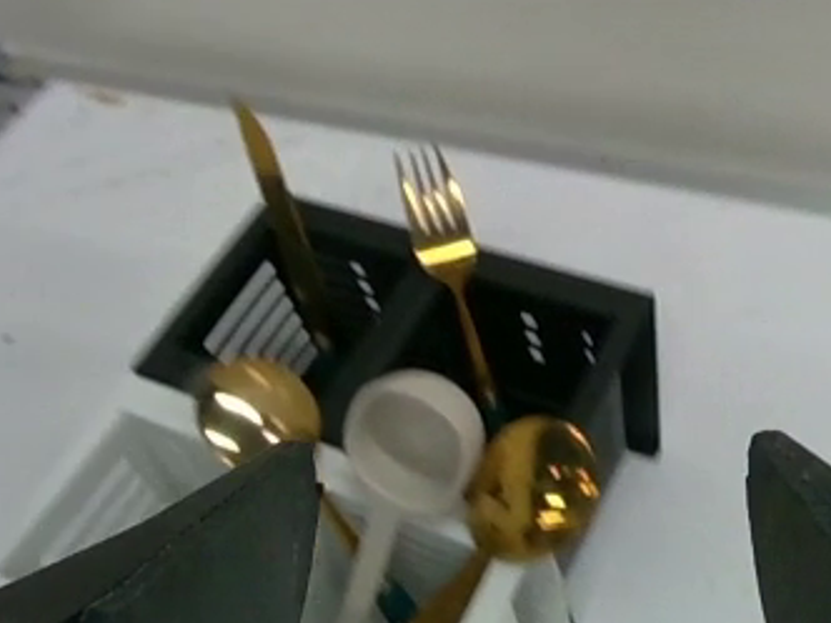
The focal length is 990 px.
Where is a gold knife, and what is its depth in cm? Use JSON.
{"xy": [296, 258], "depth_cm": 43.5}
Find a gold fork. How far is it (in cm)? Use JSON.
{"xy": [436, 203], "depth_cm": 40.7}
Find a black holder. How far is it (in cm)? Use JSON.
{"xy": [569, 341], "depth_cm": 42.0}
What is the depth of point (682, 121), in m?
0.61
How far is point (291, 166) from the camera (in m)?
0.65
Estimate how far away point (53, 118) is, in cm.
71.0
